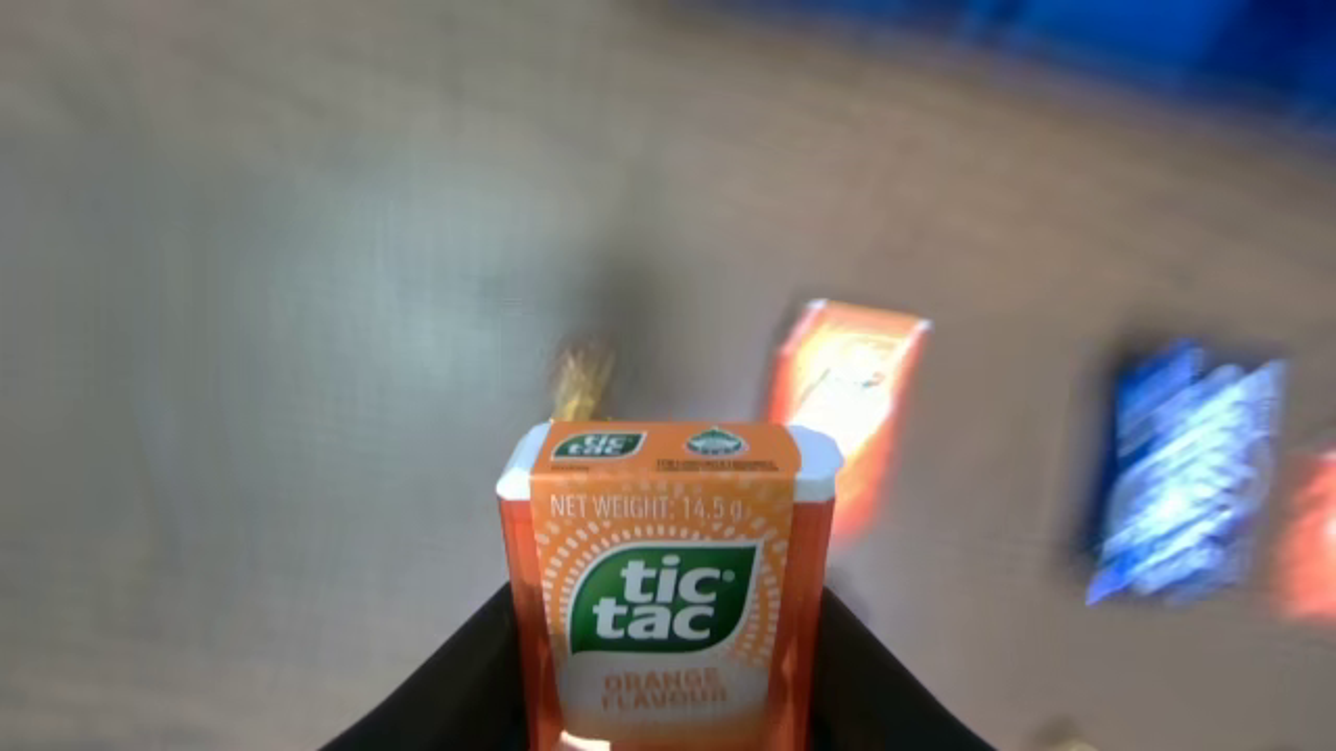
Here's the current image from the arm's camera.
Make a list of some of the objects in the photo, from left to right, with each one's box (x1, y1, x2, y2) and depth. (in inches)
gold wrapped candy: [551, 340, 616, 421]; 7.6 in
orange packet: [766, 300, 931, 540]; 7.9 in
blue shiny packet: [1088, 342, 1284, 605]; 8.5 in

